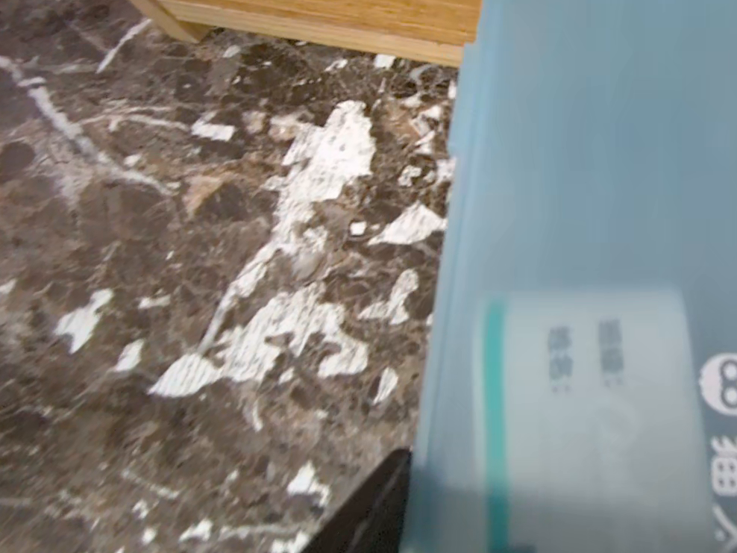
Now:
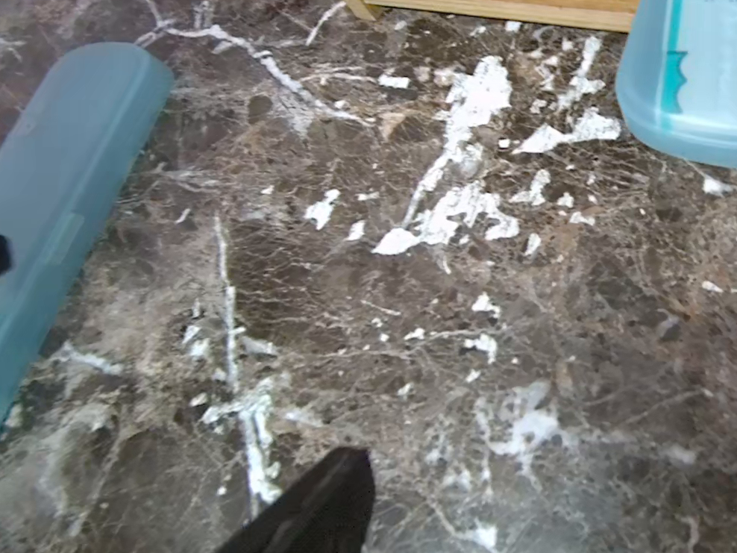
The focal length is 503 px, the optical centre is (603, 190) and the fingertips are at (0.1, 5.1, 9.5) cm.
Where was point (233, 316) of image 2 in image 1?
out of view
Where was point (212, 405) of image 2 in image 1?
out of view
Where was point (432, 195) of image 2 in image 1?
[247, 303]
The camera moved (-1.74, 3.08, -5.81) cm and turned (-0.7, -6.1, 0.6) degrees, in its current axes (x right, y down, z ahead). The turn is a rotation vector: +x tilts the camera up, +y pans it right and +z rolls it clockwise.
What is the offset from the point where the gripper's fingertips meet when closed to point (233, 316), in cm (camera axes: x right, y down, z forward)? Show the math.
In image 1: out of view, so can't triangulate
Estimated depth: about 22.6 cm
Right of the camera: about -16.7 cm
Down from the camera: about 5.3 cm
Offset = (right, down, depth) - fingertips = (-16.7, 5.3, 22.6) - (0.1, 5.1, 9.5) = (-16.8, 0.2, 13.1) cm
Would the fingertips close on that exact spot? no
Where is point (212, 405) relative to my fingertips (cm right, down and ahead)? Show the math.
In image 1: out of view, so can't triangulate
Estimated depth: about 21.2 cm
Right of the camera: about -16.6 cm
Down from the camera: about 8.5 cm
Offset = (right, down, depth) - fingertips = (-16.6, 8.5, 21.2) - (0.1, 5.1, 9.5) = (-16.7, 3.4, 11.7) cm
Would the fingertips close on that exact spot? no
